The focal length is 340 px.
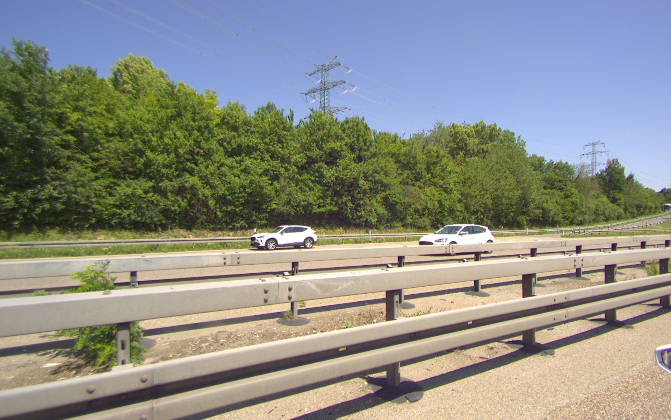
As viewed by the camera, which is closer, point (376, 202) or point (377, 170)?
point (376, 202)

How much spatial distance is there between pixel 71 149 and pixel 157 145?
521 centimetres

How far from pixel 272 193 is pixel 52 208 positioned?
14.8 metres

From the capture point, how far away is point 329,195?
33.8 meters

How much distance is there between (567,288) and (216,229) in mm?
24348

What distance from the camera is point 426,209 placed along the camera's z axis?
143ft

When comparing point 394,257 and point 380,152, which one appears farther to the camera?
point 380,152

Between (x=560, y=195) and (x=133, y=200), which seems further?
(x=560, y=195)

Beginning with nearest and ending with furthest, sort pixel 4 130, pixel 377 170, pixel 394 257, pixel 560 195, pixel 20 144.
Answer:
pixel 394 257
pixel 4 130
pixel 20 144
pixel 377 170
pixel 560 195

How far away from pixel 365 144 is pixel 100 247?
2603 cm

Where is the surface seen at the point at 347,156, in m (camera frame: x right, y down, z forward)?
(0.94, -5.25, 33.81)

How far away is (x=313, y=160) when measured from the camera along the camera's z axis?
35191mm

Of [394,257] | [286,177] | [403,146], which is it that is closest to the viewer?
[394,257]

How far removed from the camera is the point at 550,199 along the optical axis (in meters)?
68.9

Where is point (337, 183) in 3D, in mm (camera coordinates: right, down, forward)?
(-34, -2693, 33865)

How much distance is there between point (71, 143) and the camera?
880 inches

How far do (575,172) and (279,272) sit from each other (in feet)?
296

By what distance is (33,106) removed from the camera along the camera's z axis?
19.1 metres

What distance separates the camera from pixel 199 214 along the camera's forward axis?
26.4 metres

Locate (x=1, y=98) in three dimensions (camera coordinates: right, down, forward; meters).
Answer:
(-20.96, -6.84, 21.44)

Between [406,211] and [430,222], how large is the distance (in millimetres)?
5084

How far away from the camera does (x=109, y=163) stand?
22963 mm

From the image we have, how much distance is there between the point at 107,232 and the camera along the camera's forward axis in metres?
22.5
